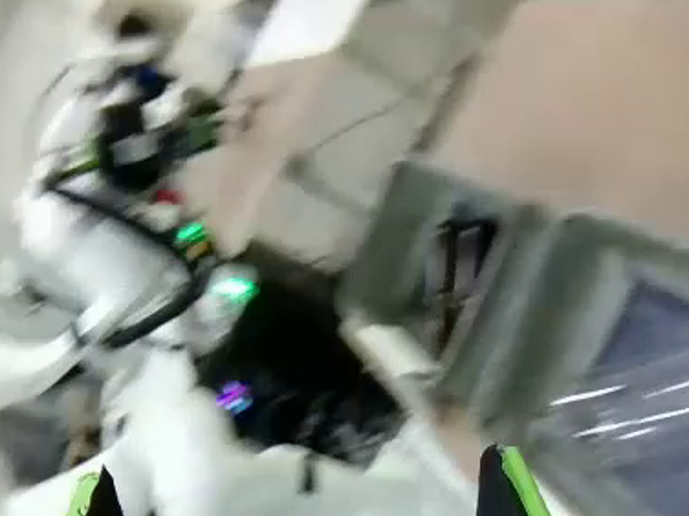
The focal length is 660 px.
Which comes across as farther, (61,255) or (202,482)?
(202,482)

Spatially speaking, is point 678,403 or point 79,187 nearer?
point 678,403

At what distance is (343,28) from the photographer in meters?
1.790

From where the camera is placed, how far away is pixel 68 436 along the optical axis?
16.441 ft

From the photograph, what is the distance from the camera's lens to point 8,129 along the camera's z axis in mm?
4846

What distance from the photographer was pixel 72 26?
181.46 inches

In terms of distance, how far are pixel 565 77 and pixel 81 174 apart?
608mm

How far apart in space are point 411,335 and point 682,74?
0.479 metres

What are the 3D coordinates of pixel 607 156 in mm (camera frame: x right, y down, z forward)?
(297, -118, 714)

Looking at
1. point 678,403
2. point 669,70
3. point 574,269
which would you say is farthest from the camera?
point 669,70

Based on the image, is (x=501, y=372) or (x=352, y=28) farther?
(x=352, y=28)

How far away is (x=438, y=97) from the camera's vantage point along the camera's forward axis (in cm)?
306.7

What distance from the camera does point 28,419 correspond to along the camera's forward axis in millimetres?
5053

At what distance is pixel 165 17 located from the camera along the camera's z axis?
4.731 meters

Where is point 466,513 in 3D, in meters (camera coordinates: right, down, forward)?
(0.171, 0.341, 0.852)

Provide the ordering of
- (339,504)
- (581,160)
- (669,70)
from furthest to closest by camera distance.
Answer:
1. (339,504)
2. (581,160)
3. (669,70)

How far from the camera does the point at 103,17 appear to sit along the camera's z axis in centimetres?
463.1

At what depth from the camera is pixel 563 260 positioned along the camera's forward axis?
59.0cm

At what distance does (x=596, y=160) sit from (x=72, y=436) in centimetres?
513.3

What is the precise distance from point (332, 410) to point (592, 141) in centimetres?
192.3

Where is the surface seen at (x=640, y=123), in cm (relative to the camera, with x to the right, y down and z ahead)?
(32.7, -15.2, 68.3)

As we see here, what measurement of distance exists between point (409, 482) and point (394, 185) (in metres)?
0.436

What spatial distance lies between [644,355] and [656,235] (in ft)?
0.452
